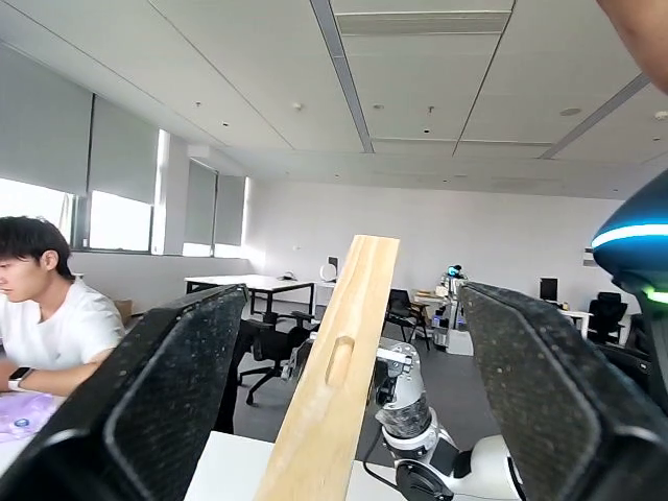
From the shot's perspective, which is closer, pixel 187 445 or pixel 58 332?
pixel 187 445

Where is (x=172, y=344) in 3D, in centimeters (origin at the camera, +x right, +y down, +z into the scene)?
(-3.3, 1.4, 6.1)

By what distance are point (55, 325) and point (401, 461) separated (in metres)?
1.069

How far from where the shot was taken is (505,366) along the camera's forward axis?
7.1cm

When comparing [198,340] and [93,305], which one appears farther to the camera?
[93,305]

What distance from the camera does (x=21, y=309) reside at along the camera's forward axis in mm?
934

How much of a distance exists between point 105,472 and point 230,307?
0.157 ft

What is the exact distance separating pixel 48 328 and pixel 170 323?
47.51 inches

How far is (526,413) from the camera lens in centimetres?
6.5

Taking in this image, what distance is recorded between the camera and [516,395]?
0.068 meters

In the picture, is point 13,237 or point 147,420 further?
point 13,237

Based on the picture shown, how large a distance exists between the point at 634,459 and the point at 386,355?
277 mm

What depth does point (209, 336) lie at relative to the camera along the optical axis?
0.076m

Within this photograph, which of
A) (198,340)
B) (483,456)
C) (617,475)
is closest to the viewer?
(617,475)

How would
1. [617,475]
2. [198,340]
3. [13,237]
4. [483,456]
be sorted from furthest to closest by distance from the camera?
[13,237] > [483,456] > [198,340] > [617,475]

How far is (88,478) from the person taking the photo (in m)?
0.045

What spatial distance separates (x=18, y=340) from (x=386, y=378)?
1169mm

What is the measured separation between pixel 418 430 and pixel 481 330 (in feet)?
1.086

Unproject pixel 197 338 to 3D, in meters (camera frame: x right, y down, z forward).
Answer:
(-0.033, 0.015, 0.071)

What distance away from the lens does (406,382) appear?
33.7cm

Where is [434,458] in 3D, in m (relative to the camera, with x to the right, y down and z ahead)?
(0.108, 0.224, 0.379)

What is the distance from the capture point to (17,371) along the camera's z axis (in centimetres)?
79.9

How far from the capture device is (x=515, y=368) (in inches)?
2.67
